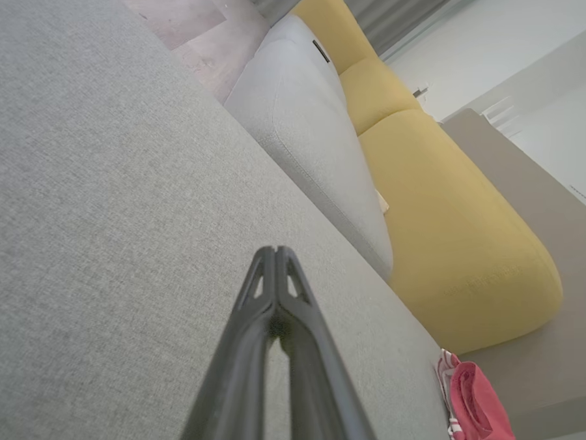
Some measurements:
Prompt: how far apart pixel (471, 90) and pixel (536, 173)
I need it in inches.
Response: roughly 34.1 inches

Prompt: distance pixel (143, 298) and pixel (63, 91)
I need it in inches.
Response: roughly 5.6 inches

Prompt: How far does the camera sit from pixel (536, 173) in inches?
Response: roughly 49.9 inches

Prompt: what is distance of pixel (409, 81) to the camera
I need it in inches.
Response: roughly 100.7 inches

